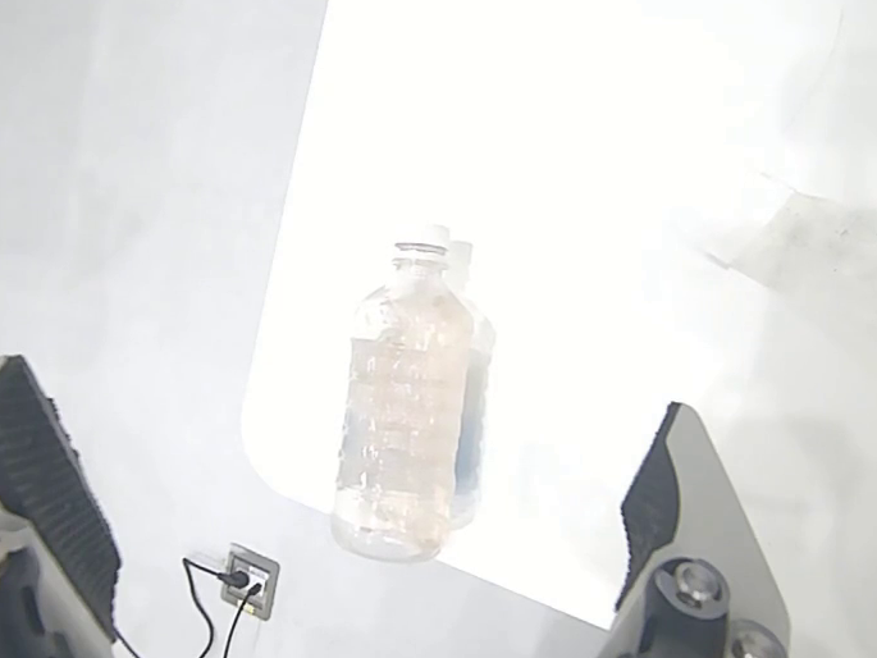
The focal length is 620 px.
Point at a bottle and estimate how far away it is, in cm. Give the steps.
Pixel: (411, 328)
Edge pixels: (349, 386), (462, 399)
Apparent size = sqrt((462 - 349)^2 + (399 - 386)^2) = 114 px
Physical size: about 6.4 cm
Distance from the camera = focal length * physical size / apparent size = 620 * 6.4 / 114 = 34.8 cm
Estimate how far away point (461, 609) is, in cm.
100.5
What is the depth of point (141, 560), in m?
1.276
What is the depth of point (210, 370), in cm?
119.2
